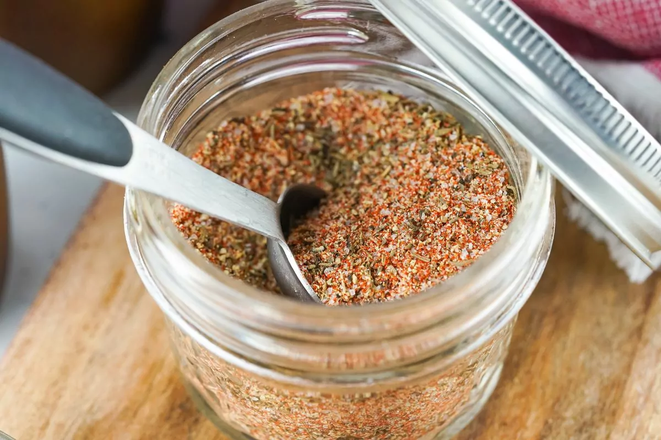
From where this photo was taken, how far away is the spoon bowl at pixel <280, 248>? Answer in centimetres. Leave out the unit.
19.4
